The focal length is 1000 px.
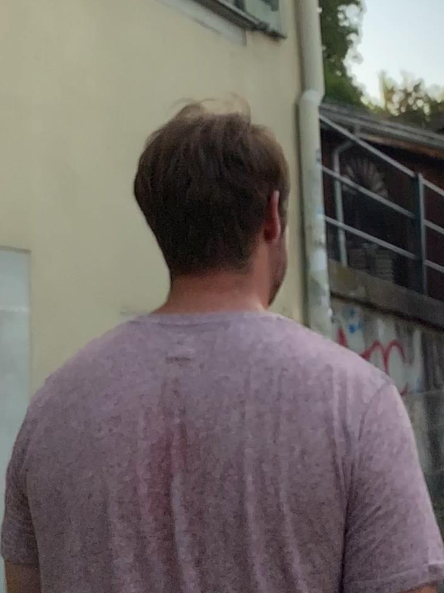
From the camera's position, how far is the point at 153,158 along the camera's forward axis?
1172 mm

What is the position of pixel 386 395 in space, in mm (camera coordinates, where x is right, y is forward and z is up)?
(181, 1112, -110)

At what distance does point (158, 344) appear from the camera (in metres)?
1.11

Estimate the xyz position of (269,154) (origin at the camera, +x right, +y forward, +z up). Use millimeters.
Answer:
(59, 1234, 176)

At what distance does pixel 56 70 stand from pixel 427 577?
2.80 meters

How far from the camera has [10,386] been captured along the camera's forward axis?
312 cm

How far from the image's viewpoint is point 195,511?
3.36ft

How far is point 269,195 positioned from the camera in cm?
123

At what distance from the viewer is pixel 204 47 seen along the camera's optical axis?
4.51m

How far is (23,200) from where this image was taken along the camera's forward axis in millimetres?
3311

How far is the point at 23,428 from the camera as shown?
3.83 ft

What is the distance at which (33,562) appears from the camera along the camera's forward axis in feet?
3.64

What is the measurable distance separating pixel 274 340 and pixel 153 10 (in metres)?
3.26

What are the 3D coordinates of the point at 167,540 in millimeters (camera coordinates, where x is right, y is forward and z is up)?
(-54, 1043, -246)
